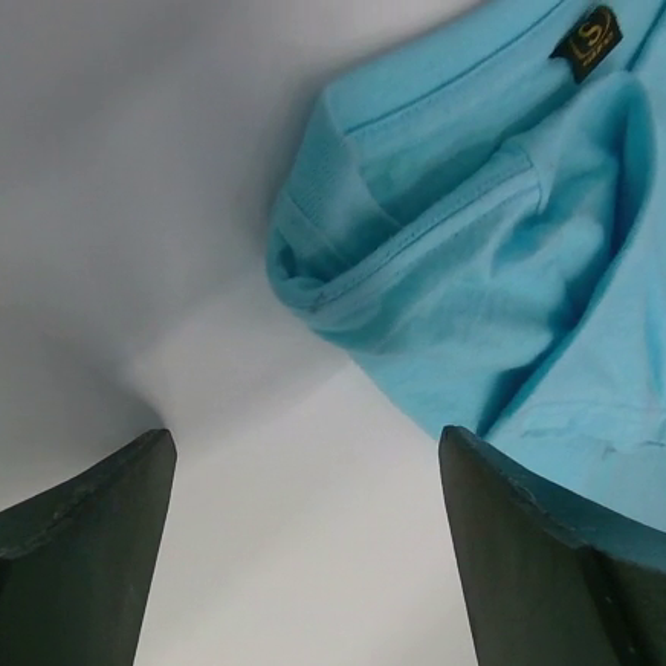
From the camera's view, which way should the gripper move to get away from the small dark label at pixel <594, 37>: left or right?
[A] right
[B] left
[B] left
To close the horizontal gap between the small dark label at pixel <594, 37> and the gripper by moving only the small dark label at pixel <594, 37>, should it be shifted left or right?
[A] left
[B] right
[A] left
